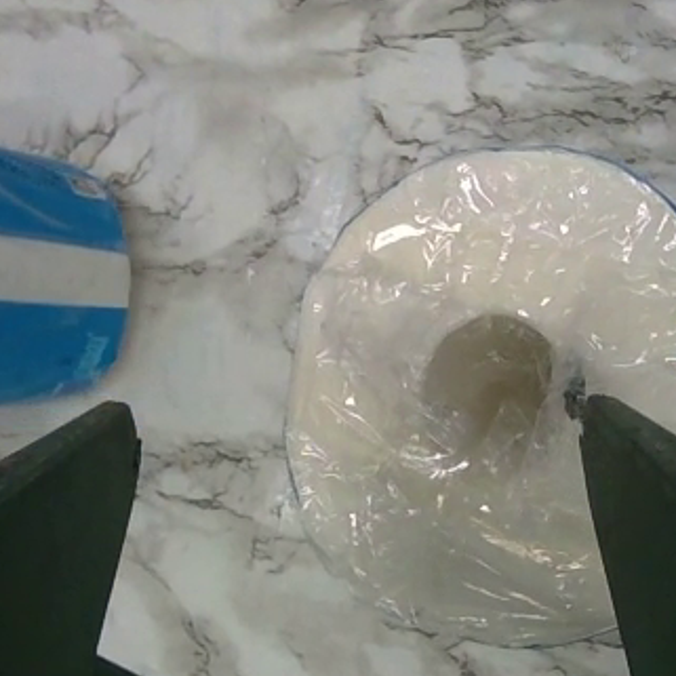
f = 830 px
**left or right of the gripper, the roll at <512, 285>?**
It's right for the roll at <512, 285>.

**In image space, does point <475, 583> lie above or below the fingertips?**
Point <475, 583> appears below the fingertips in the photo.

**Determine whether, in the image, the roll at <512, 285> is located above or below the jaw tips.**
In the image, the roll at <512, 285> is above the jaw tips.

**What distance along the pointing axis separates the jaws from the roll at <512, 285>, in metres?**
0.040 m forward.

